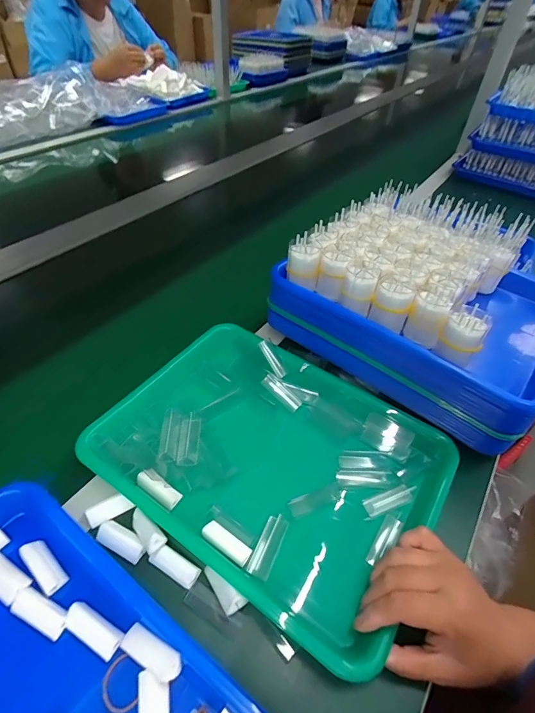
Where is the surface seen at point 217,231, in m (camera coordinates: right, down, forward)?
(-0.288, -0.714, 2.185)

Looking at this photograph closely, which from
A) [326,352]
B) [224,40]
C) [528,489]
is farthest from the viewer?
[528,489]

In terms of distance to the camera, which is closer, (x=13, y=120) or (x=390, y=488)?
(x=390, y=488)

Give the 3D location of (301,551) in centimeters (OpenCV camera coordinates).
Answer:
(3.2, 18.1, 35.4)

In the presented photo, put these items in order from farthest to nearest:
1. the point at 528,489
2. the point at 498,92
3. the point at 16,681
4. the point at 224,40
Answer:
the point at 528,489
the point at 224,40
the point at 498,92
the point at 16,681

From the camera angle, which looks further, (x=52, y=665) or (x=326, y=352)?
(x=326, y=352)

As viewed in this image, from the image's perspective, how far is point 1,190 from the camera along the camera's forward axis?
3.612 feet

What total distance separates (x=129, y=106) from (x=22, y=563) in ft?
4.369

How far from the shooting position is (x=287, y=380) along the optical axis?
0.477m

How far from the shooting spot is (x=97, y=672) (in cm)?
27.9

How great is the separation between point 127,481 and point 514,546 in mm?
780

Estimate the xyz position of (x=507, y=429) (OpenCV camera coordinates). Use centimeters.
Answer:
(23.5, 7.2, 37.4)

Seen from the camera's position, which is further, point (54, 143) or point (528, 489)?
point (528, 489)

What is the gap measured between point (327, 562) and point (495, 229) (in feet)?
2.267

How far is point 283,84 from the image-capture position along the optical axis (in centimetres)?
178.9

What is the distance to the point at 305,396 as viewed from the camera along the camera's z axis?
0.460 meters

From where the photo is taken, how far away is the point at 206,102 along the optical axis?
1.371 meters

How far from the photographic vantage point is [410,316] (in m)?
0.422

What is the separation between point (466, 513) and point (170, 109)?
4.678ft

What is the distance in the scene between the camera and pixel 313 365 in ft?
1.563

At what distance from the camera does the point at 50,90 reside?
1078 mm

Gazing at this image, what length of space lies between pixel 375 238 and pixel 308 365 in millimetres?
181

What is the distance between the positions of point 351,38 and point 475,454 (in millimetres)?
2356
